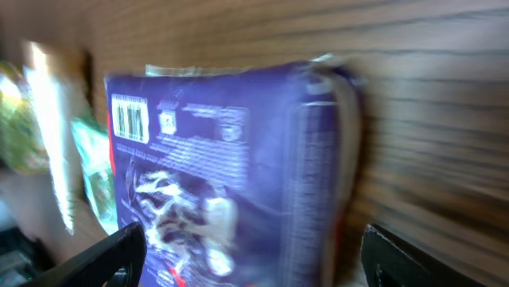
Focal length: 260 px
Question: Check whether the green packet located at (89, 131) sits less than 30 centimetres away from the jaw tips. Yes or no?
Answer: yes

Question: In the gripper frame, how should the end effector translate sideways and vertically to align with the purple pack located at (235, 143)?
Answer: left by 0.6 centimetres, up by 3.1 centimetres

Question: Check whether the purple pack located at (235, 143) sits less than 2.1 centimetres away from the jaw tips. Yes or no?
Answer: no

